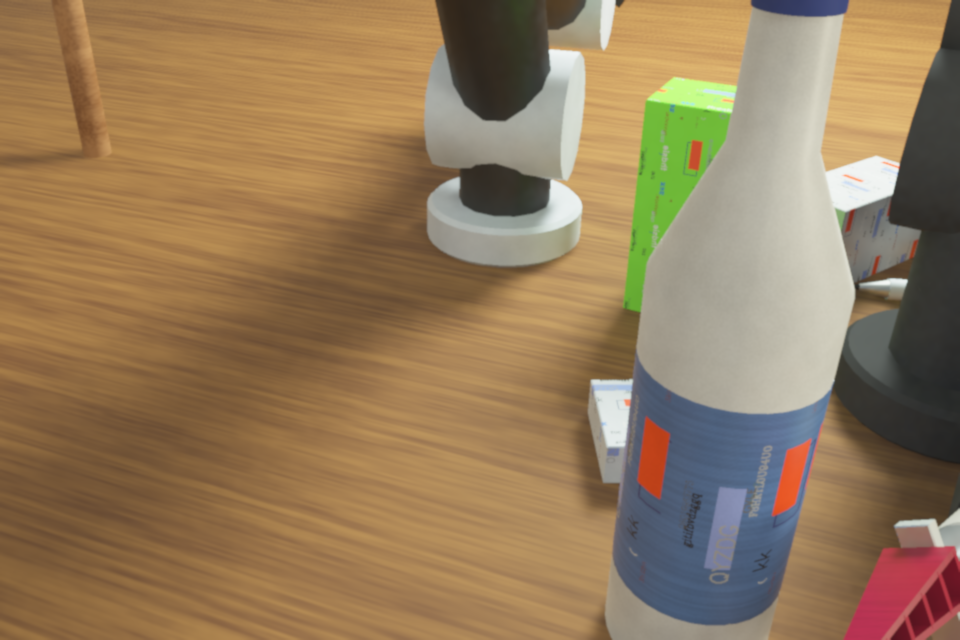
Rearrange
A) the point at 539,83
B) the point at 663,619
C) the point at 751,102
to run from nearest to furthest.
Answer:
the point at 751,102
the point at 663,619
the point at 539,83

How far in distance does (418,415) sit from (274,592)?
160 millimetres

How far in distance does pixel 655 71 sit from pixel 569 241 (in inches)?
24.17

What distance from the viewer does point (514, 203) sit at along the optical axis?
75.4 cm

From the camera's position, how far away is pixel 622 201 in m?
0.881

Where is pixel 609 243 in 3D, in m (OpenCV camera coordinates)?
(0.113, -0.067, 0.800)

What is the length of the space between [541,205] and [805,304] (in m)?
0.472

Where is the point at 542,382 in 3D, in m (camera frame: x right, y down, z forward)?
(0.042, 0.042, 0.612)

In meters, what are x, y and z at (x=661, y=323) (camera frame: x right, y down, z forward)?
(0.067, 0.001, 0.336)

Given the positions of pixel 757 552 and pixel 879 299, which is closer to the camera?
pixel 757 552

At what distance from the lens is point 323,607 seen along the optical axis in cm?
44.2

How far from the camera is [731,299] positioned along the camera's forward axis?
313 mm

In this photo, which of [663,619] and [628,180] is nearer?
[663,619]

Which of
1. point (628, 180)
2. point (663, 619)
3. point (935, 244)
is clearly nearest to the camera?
point (663, 619)

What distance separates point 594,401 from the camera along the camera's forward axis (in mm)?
555

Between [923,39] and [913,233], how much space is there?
0.884 meters

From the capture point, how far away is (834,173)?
0.753 meters

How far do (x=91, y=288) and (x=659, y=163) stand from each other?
44.3 cm

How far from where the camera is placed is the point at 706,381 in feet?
1.080

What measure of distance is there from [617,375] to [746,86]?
338 millimetres

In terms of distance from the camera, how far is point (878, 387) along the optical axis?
555 millimetres

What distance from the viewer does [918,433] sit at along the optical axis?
0.542m

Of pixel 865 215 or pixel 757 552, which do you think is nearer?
pixel 757 552
